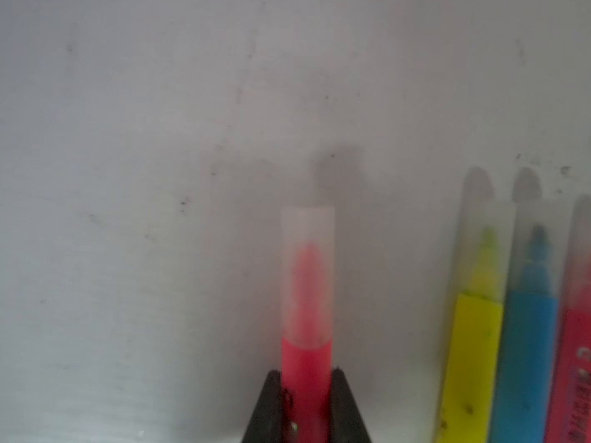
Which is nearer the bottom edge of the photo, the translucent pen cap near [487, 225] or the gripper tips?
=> The gripper tips are closer to the bottom edge than the translucent pen cap near [487, 225].
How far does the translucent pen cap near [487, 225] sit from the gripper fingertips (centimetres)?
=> I estimate 9.2 centimetres.
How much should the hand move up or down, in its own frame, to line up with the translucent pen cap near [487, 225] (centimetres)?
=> Shift 3.5 centimetres up.
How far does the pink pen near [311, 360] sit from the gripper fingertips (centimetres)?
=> I estimate 2.3 centimetres.
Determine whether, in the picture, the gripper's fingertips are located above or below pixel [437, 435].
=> The gripper's fingertips appear above pixel [437, 435] in the picture.
